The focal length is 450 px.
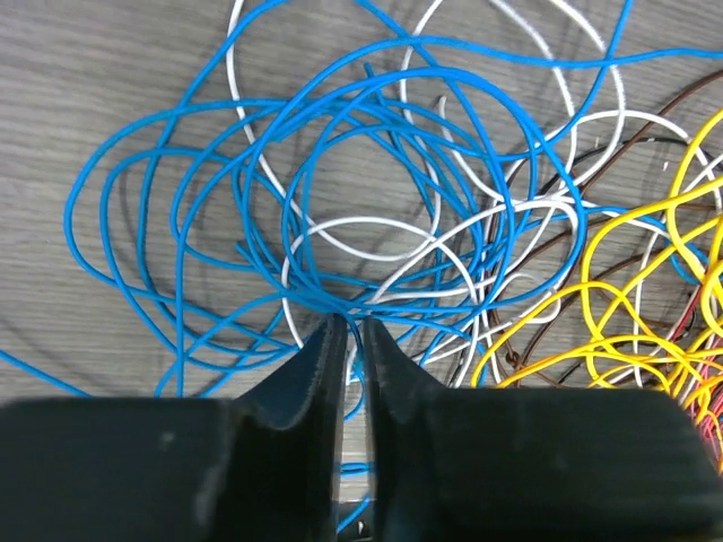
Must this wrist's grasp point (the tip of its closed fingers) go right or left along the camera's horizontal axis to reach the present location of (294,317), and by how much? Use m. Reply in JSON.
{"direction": "left", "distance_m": 0.021}

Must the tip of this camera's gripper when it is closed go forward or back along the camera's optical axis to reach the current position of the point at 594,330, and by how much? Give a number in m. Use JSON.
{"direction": "forward", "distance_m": 0.029}

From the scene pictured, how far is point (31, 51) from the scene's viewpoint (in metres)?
0.114

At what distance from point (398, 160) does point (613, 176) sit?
0.086 m

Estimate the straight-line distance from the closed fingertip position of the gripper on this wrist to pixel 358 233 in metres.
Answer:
0.032

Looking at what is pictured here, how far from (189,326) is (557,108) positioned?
0.147 m

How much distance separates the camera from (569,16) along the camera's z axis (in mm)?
140

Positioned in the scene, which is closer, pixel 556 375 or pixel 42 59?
pixel 42 59

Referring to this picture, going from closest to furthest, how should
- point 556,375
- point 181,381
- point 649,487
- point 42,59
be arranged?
point 649,487, point 42,59, point 181,381, point 556,375

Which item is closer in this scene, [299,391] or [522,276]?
[299,391]

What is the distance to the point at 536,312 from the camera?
14.4 cm

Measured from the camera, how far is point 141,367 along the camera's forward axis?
0.154 meters

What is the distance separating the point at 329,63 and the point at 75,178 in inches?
3.20

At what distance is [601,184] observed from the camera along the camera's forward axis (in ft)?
0.546

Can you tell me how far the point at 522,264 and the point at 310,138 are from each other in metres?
0.092

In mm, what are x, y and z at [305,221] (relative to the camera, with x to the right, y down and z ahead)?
(-17, -16, 135)

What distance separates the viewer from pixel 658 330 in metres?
0.204

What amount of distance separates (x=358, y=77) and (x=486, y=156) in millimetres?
46

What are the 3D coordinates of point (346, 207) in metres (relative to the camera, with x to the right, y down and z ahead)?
(-0.005, -0.022, 0.148)

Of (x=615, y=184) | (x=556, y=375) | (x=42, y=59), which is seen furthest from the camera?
(x=556, y=375)

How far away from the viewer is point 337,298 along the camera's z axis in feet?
0.488

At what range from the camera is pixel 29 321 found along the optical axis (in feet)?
0.459

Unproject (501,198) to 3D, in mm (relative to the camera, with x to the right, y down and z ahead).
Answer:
(47, -26, 151)

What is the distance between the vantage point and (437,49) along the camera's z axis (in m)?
0.135

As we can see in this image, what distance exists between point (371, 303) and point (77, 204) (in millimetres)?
96

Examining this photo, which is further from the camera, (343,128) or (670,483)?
(343,128)

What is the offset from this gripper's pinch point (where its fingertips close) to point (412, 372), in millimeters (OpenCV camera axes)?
(14, 3, -54)
